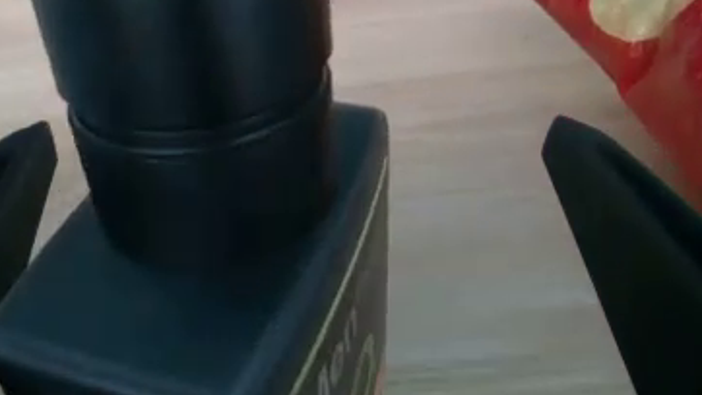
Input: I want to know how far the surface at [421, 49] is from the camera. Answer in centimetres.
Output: 33.0 cm
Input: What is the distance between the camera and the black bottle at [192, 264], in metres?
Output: 0.074 m
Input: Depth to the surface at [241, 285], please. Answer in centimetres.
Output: 7.3 cm
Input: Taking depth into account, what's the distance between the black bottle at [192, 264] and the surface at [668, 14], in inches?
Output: 7.9 in
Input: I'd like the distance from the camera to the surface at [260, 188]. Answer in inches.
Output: 2.8 in
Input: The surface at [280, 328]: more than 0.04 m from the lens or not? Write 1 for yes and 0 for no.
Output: 1
